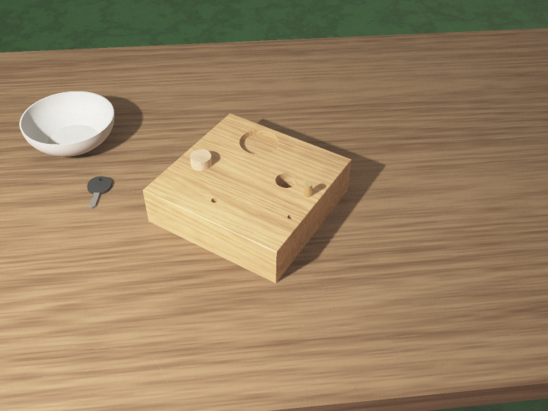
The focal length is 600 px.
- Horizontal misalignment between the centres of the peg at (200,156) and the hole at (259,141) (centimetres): 6.4 cm
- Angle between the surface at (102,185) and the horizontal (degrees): 1°
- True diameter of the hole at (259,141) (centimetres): 3.9 cm
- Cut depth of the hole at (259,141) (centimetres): 0.6 cm
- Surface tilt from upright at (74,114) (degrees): 47°
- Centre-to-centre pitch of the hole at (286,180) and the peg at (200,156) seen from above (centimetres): 8.4 cm
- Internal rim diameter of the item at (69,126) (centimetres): 9.3 cm
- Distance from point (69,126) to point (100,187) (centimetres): 11.0 cm
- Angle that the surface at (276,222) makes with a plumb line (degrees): 90°
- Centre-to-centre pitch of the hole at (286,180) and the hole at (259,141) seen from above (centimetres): 6.3 cm
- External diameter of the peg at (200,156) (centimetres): 2.0 cm
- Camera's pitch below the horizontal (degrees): 44°
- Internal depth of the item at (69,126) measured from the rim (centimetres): 3.0 cm
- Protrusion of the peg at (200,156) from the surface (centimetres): 1.0 cm
